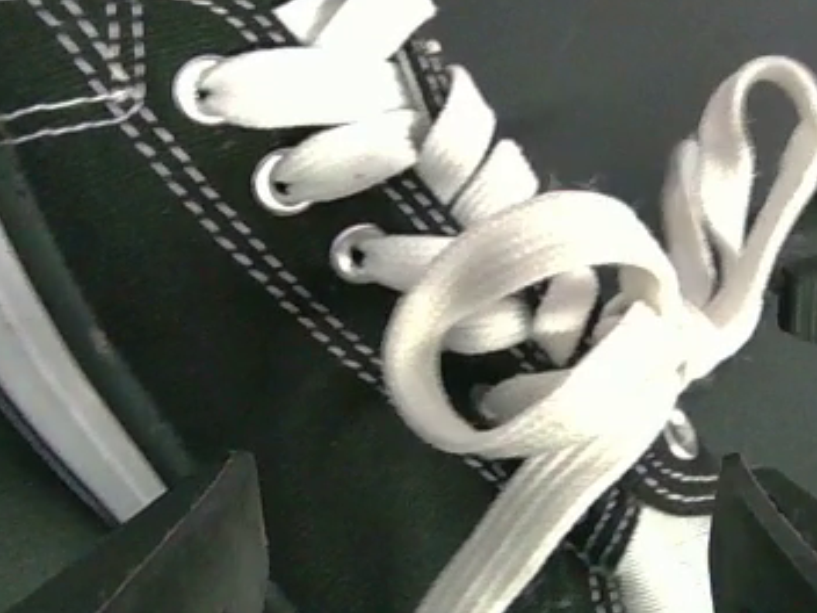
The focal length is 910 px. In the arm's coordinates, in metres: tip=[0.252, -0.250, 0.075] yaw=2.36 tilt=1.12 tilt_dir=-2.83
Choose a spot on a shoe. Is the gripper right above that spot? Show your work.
Shoe: pixel (186, 179)
Where the gripper would land: (273, 545)
Offset right in the image ≈ -0.025 m
Offset up in the image ≈ 0.044 m
Image right, in the arm's axes = (cos(yaw), sin(yaw)) = (cos(2.36), sin(2.36)) = (-0.710, 0.704)
Image up, in the arm's axes = (-sin(yaw), cos(yaw)) = (-0.704, -0.710)
Move = offset right × image right + offset up × image up = -0.025 × (-0.710, 0.704) + 0.044 × (-0.704, -0.710) = (-0.013, -0.049) m
Target = tip + move = (0.252, -0.250) + (-0.013, -0.049) = (0.239, -0.299) m
Length of the move = √((-0.013)² + (-0.049)²) = 0.051 m
Lined up (within 0.02 m)? 0.051 ≥ 0.02, so no
